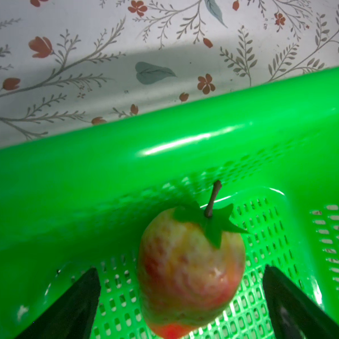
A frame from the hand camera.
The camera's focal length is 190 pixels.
> Please state the horizontal and vertical adjustment that aligns the gripper's axis with the red fruit at (189, 273). No need to be exact.
0 cm to the right, 1 cm up.
> I want to know how far the red fruit at (189, 273) is from the camera.
A) 2 cm B) 9 cm C) 3 cm D) 5 cm
B) 9 cm
